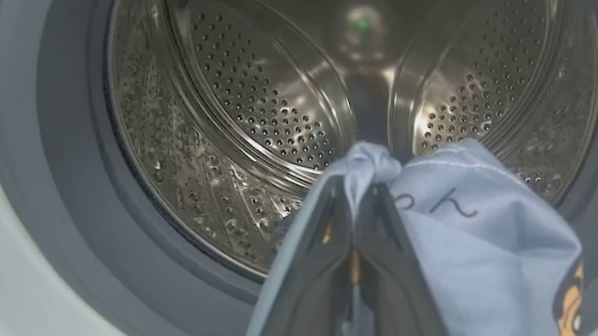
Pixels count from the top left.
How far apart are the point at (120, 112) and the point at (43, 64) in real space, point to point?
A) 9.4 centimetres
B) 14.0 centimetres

A

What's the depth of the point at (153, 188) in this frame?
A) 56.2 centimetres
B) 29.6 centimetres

B

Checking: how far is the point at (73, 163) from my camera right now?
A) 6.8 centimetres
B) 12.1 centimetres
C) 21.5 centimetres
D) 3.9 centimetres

C

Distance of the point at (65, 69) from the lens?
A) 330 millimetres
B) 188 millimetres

B

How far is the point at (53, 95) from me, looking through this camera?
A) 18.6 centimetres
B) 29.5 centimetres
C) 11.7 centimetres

A

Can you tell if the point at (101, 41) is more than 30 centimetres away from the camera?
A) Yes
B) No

B

